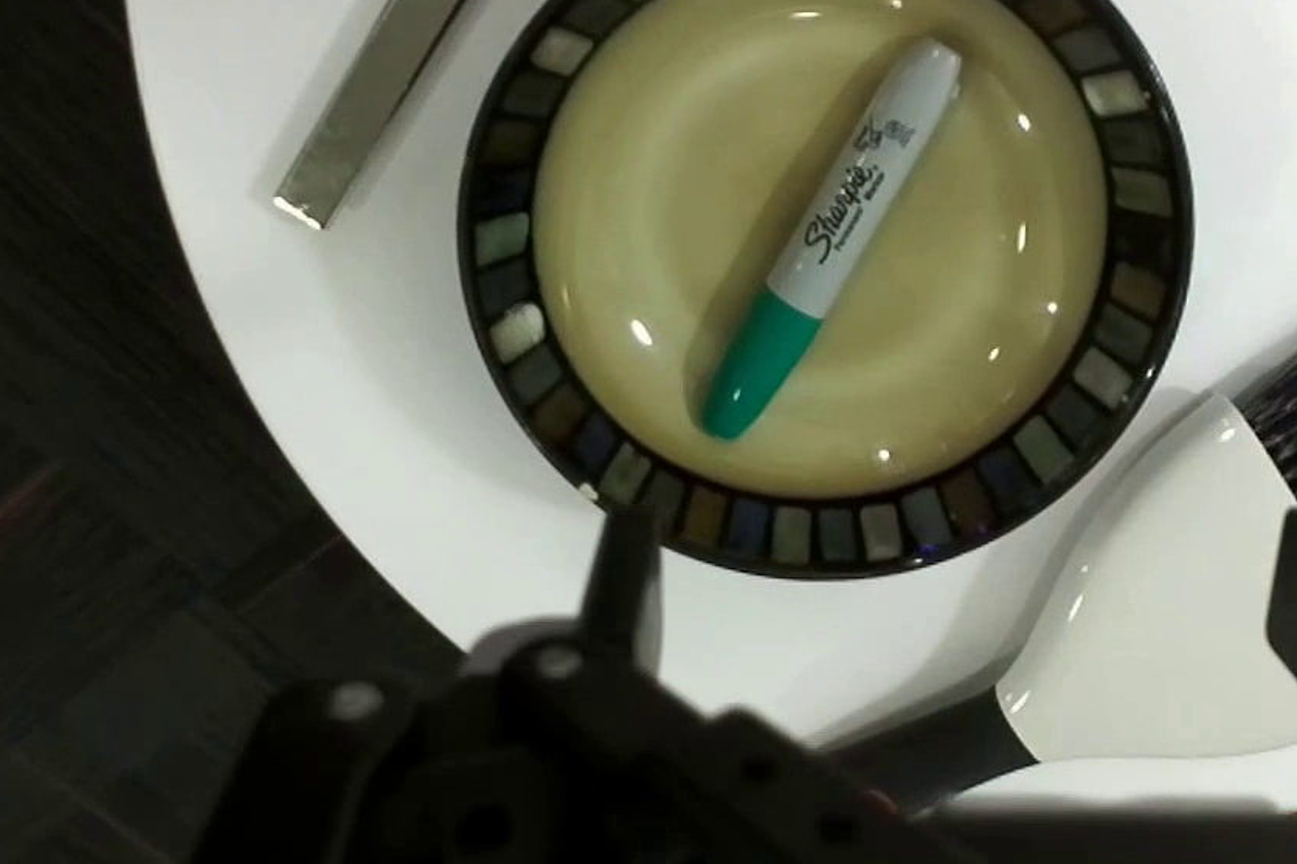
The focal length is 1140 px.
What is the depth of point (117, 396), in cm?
116.2
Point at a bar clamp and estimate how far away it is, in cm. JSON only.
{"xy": [405, 36], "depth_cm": 32.8}
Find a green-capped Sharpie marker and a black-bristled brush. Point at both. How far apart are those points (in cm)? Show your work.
Green-capped Sharpie marker: at (832, 241), depth: about 34.3 cm
Black-bristled brush: at (1167, 613), depth: about 42.3 cm
Difference across the image: about 18.1 cm
Depth difference = 42.3 - 34.3 = 8.0 cm
Straight-line distance = sqrt(difference across the image^2 + depth difference^2) = sqrt(18.1^2 + 8.0^2) = 19.8 cm
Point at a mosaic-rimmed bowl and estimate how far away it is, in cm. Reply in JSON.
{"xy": [672, 155], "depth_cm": 34.3}
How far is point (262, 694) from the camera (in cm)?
132.7
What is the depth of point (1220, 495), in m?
0.404
